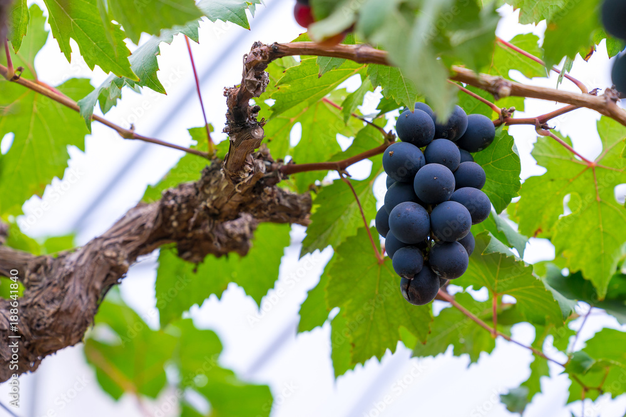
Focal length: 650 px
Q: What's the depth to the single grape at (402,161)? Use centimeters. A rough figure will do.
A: Approximately 36 centimeters.
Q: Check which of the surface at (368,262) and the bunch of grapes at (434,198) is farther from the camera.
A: The surface at (368,262) sits farther back.
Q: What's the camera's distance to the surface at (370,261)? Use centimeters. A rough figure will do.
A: Its depth is about 45 centimeters.
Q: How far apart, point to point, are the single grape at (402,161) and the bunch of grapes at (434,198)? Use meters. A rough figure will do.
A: 0.03 meters or so.
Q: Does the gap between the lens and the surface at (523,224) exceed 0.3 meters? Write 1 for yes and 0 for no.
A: 1
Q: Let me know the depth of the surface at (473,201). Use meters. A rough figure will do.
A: Looks like 0.35 meters.
